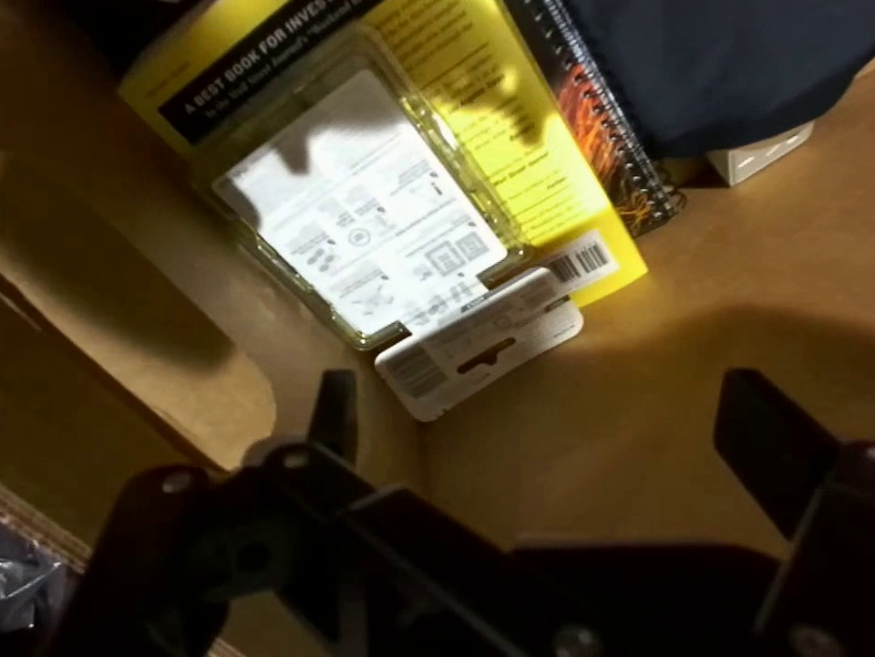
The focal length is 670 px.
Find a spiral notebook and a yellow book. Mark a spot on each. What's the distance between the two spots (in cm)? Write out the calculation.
Spiral notebook: at (600, 119), depth ~ 29.7 cm
Yellow book: at (485, 100), depth ~ 27.6 cm
Gap in the image plane ~ 5.3 cm
Depth gap = 29.7 - 27.6 = 2.1 cm
Distance = sqrt(gap in the image plane**2 + depth gap**2) = sqrt(5.3**2 + 2.1**2) = 5.7 cm
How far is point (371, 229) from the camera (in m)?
0.297
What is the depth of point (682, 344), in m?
0.270
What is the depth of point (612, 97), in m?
0.296
